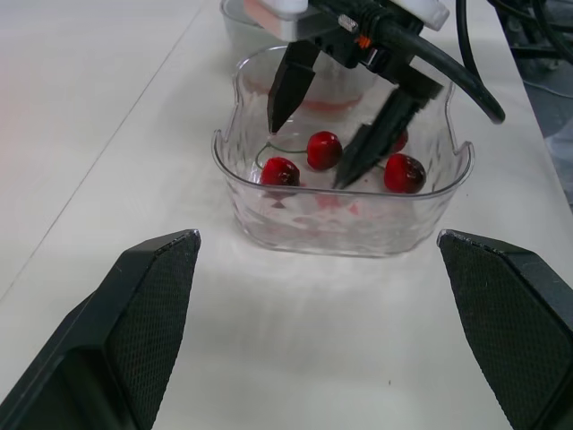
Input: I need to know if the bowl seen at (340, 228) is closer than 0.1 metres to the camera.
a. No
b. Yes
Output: a
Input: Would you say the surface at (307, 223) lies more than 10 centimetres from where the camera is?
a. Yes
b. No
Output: a
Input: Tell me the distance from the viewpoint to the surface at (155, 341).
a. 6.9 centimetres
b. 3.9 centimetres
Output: a
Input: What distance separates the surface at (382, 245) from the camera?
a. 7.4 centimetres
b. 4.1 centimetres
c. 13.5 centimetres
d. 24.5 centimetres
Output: d
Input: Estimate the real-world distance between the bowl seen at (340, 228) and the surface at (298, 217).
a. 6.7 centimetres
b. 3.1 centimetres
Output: b
